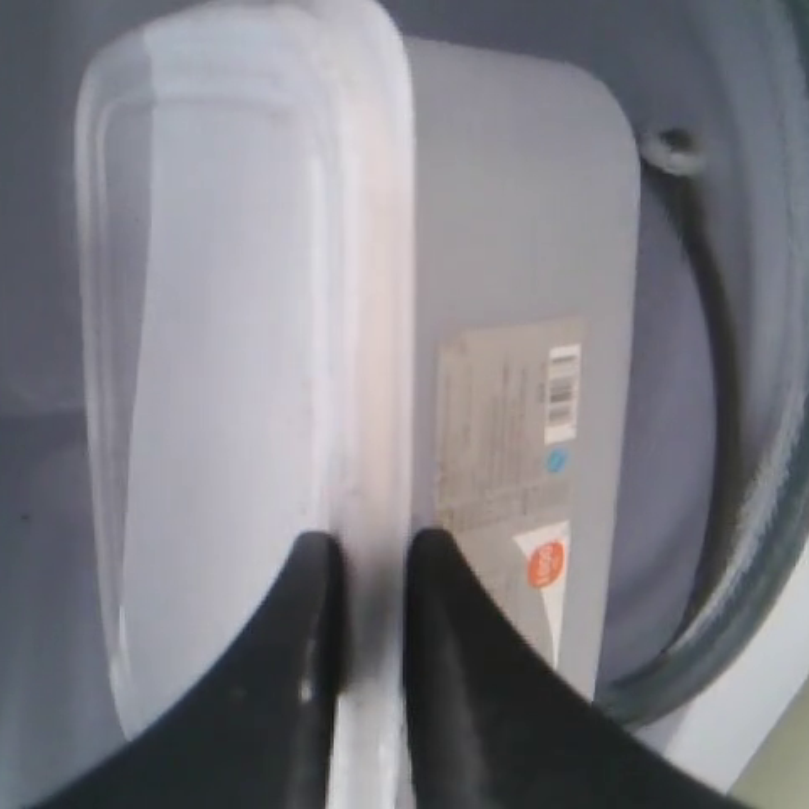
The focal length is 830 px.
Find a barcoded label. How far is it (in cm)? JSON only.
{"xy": [565, 358], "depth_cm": 13.9}
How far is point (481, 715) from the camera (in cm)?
7.3
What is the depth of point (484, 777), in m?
0.063
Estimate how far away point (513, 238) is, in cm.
12.7
